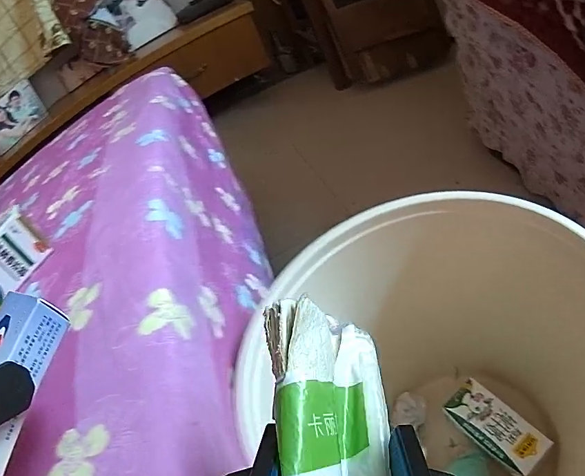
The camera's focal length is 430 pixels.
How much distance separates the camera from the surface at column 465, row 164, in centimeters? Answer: 89.7
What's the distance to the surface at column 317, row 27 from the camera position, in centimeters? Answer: 127.7
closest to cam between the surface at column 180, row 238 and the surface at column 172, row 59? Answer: surface at column 180, row 238
